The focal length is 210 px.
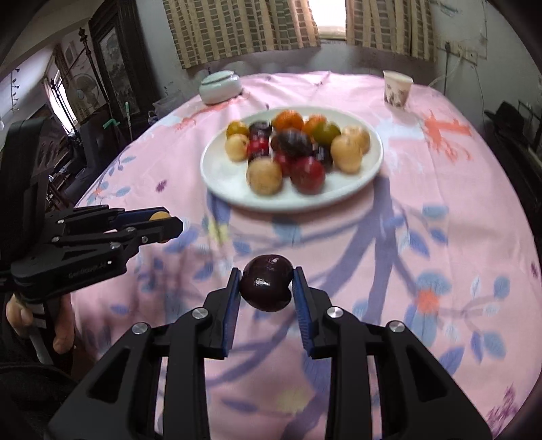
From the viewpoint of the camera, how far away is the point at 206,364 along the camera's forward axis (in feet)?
0.456

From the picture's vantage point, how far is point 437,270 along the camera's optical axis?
0.149m

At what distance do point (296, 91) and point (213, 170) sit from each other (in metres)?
0.392

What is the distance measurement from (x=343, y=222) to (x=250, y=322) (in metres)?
0.134

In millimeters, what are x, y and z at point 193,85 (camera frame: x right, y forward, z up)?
(-559, 1241, 1010)

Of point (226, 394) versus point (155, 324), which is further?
point (155, 324)

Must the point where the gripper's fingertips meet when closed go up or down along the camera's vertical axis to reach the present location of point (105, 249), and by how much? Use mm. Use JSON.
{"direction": "up", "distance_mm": 21}

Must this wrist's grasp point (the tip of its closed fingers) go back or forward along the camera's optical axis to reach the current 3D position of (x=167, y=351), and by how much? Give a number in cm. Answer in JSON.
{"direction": "back", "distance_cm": 6.7}

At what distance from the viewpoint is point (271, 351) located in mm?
143

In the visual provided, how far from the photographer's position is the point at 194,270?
20.3cm

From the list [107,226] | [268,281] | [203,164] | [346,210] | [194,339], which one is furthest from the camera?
[203,164]

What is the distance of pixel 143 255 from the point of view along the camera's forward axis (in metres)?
0.229

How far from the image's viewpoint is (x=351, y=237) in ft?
0.639

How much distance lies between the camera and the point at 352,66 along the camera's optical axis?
0.831 m

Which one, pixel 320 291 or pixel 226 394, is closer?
pixel 320 291

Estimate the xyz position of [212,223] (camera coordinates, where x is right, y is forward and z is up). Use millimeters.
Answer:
(-65, 235, -3)

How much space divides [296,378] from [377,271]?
116mm

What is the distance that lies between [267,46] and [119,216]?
1.073 m

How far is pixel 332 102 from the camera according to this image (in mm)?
416

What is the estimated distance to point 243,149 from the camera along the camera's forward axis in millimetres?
288

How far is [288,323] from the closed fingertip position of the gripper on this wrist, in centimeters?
5.8

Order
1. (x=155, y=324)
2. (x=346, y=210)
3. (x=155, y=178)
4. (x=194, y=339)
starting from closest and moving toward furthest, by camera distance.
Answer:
(x=194, y=339)
(x=155, y=324)
(x=346, y=210)
(x=155, y=178)

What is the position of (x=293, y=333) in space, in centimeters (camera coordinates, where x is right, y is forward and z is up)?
(2.0, 15.1, -9.2)

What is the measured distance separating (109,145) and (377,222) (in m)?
2.212

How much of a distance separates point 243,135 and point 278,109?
0.371 feet

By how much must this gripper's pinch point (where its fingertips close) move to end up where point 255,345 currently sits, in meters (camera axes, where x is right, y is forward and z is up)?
(-0.011, 0.018, -0.064)

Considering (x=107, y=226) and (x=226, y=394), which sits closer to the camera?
(x=226, y=394)
